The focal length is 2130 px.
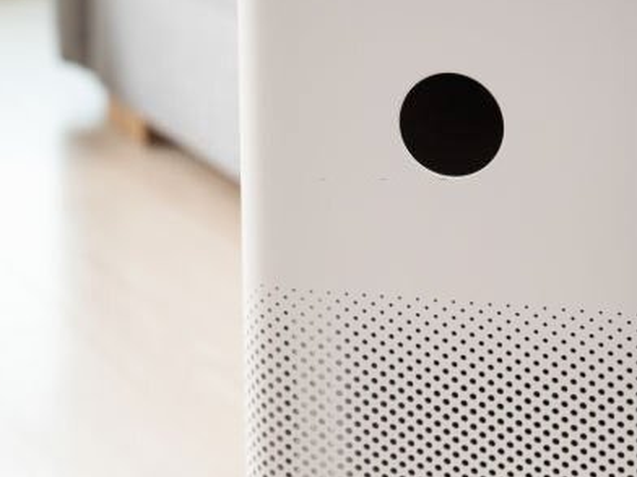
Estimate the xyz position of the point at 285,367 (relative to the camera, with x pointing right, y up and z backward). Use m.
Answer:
(-0.02, -0.07, -1.10)

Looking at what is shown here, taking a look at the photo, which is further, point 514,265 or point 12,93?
point 12,93

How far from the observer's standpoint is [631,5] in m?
0.99

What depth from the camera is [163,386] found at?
193cm

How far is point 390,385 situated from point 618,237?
5.6 inches

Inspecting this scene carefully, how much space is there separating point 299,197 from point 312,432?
123 millimetres

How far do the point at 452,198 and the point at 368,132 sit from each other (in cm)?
5

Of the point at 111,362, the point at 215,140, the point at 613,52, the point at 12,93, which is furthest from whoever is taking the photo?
the point at 12,93

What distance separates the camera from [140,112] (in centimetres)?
269

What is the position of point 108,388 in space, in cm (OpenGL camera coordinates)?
(-19, -14, -193)

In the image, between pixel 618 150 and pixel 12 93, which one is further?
pixel 12 93

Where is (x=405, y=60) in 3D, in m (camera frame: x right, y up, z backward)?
(0.04, 0.09, -1.03)

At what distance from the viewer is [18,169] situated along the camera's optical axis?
2.62 m

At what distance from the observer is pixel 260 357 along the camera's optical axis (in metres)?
1.11

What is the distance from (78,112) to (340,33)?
1.88m

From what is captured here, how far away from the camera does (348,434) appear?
1085 mm

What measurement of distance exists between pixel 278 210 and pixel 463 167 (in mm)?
100

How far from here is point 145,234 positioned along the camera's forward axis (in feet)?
7.77

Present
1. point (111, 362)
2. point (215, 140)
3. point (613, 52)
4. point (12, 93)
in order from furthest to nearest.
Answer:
point (12, 93), point (215, 140), point (111, 362), point (613, 52)

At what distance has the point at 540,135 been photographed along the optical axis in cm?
101

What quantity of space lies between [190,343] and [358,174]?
3.30 feet

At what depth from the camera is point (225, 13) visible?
7.85 ft

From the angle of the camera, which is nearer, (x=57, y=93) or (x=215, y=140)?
(x=215, y=140)
